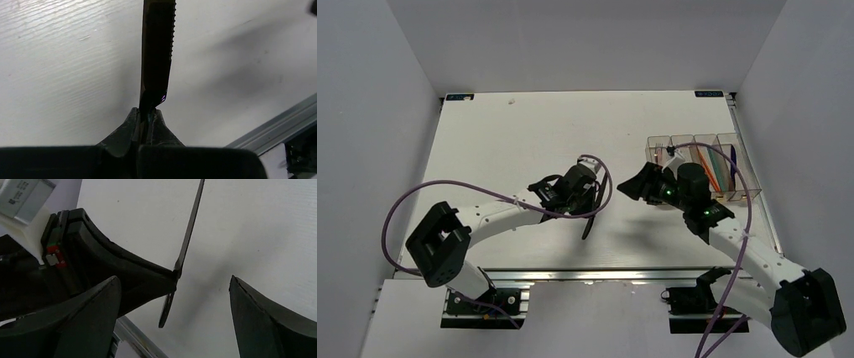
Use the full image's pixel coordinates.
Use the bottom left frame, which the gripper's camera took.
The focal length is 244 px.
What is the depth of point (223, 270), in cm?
31.4
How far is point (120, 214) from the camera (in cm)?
52.1
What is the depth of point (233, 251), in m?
0.31
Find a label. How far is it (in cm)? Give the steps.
Position in the image: (19, 191)
Edges: (10, 203), (25, 181)
Size in the image = √((25 − 10)² + (203 − 181)²) = 27 px
True size ≈ 1.6 cm
Depth = focal length × true size / size in the image = 244 × 1.6 / 27 = 14.5 cm
